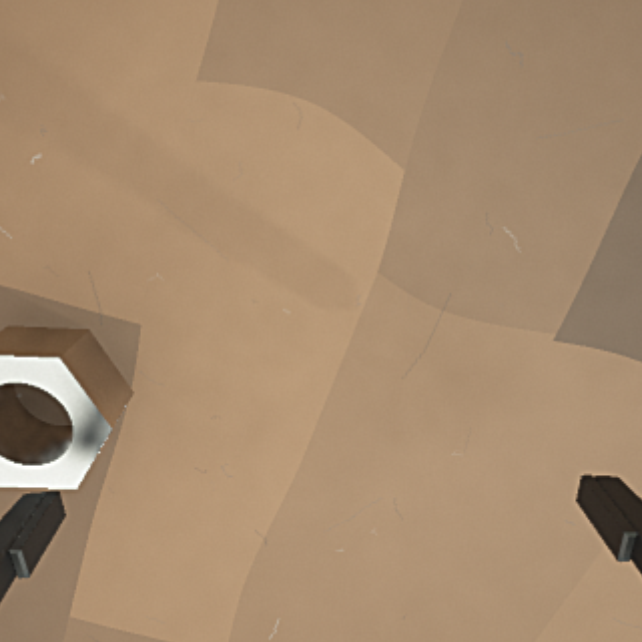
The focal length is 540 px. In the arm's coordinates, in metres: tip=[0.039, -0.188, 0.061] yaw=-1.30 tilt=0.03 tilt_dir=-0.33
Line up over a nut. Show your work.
Nut: at (13, 428)
Spot straight below the gripper: (315, 423)
Error right in the image ≈ -0.071 m
Error up in the image ≈ 0.006 m
Image right, in the arm's axes = (cos(yaw), sin(yaw)) = (cos(-1.30), sin(-1.30)) = (0.267, -0.964)
Image up, in the arm's axes = (-sin(yaw), cos(yaw)) = (0.964, 0.267)
Move = error right · image right + error up · image up = -0.071 · (0.267, -0.964) + 0.006 · (0.964, 0.267) = (-0.013, 0.070) m
Goal = tip + move = (0.039, -0.188) + (-0.013, 0.070) = (0.026, -0.118) m
Length of the move = √((-0.013)² + 0.070²) = 0.071 m
Lined up to begin with (within 0.02 m)? 0.071 ≥ 0.02, so no
